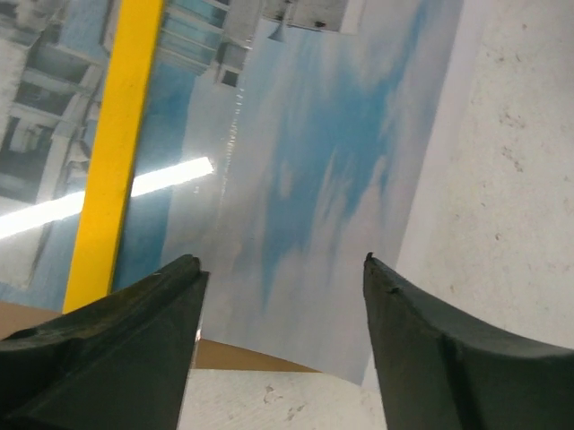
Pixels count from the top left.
### From the spot at pixel (215,369), how far is the spot at pixel (384,254)?
A) 7.4 centimeters
B) 27.2 centimeters
C) 14.2 centimeters
C

### distance camera the spot at pixel (509,323)
A) 16.1 centimeters
B) 67.4 centimeters
C) 33.0 centimeters
C

### At what distance from the camera does the spot at pixel (379,206) appear?
A) 28.1 centimeters
B) 46.8 centimeters
A

